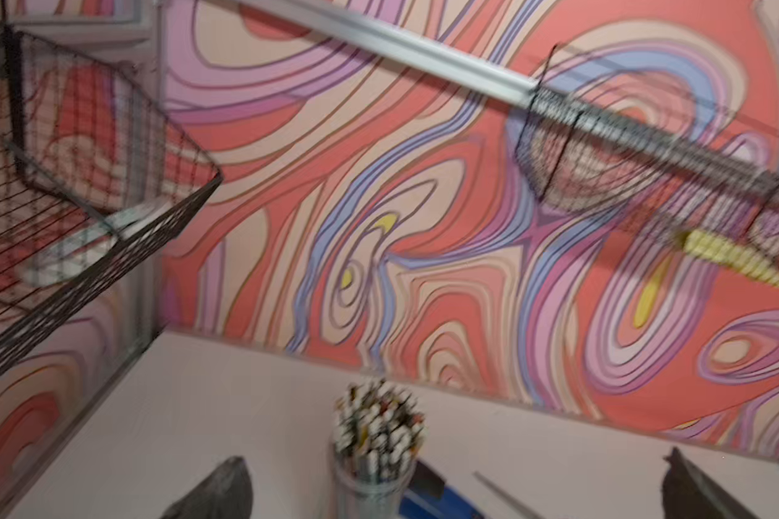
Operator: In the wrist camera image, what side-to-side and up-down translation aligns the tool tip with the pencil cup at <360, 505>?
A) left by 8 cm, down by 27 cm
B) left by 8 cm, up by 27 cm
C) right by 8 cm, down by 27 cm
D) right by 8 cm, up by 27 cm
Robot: A
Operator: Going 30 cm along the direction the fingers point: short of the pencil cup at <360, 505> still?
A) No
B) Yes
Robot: A
